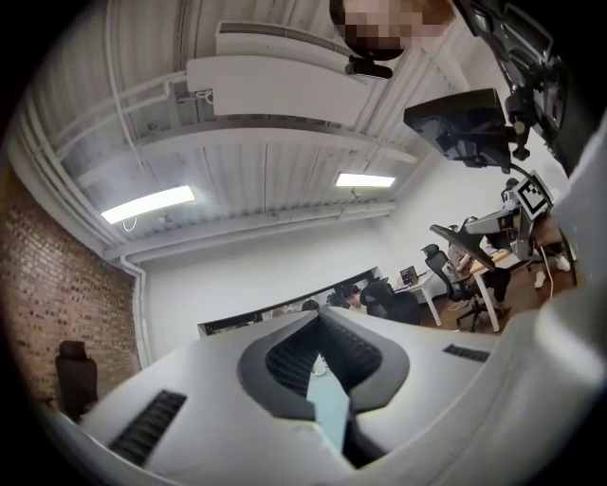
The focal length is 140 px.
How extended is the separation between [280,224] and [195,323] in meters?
1.963

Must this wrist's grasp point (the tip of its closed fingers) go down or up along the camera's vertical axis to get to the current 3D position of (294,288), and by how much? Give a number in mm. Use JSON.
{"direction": "down", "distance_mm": 731}

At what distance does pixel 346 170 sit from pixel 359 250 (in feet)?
5.470

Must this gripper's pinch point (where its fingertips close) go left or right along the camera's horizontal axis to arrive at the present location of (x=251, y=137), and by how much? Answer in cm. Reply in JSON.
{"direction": "left", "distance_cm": 52.8}

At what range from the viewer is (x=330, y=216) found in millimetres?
2488

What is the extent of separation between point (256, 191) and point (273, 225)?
58.1cm

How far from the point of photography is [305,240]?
9.155 ft

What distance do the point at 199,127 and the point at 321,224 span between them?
2.112 meters

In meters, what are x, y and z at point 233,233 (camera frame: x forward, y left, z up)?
(1.934, 1.086, 0.105)

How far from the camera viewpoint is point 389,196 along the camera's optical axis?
296.5 centimetres

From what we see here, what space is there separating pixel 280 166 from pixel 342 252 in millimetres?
1971

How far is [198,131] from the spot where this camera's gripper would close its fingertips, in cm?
154.5

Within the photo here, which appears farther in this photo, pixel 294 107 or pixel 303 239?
pixel 303 239

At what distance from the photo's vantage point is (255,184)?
191.1cm

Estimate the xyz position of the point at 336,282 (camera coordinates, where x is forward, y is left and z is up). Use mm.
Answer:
(2518, -495, -765)

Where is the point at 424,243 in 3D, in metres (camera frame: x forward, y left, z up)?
(2.464, -2.352, -0.066)

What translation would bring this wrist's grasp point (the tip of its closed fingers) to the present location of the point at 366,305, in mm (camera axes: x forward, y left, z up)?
(934, -452, -466)

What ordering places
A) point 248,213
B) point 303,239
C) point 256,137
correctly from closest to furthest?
point 256,137 < point 248,213 < point 303,239

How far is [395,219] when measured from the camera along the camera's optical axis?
9.811 ft

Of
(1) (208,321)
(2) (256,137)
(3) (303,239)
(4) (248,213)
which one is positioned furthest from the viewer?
(3) (303,239)

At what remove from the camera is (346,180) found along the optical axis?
66.25 inches

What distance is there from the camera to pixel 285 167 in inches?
72.65

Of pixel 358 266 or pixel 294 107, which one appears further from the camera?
pixel 358 266

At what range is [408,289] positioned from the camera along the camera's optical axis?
1883mm

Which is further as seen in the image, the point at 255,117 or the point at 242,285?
the point at 242,285

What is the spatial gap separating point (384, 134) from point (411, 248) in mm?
2296

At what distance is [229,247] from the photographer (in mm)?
2309
